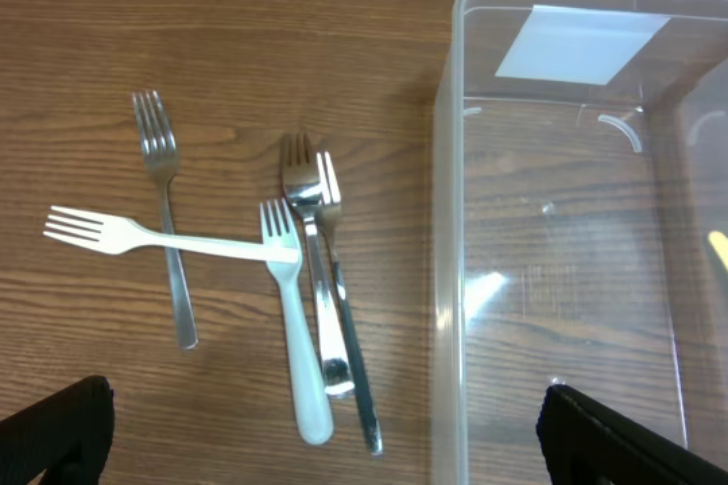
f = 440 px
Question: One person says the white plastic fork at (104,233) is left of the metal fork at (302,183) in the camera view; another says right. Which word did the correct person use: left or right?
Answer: Left

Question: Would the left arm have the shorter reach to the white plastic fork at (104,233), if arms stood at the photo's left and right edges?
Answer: Yes

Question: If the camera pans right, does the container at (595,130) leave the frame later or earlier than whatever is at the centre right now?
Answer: Later

